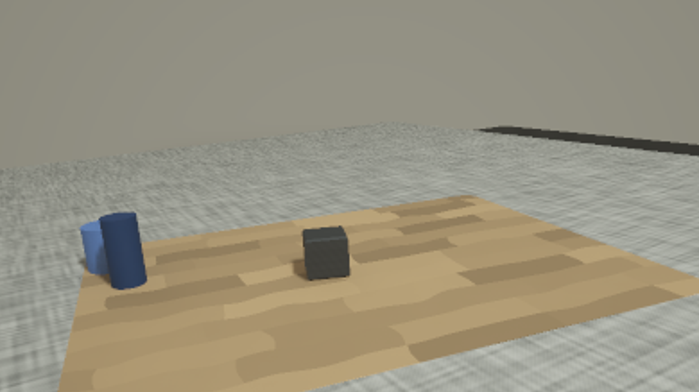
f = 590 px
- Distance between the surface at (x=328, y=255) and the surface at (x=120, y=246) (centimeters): 12.5
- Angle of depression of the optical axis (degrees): 13
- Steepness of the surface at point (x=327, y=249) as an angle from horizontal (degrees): 89
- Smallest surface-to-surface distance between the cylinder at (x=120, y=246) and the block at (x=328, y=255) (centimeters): 9.9
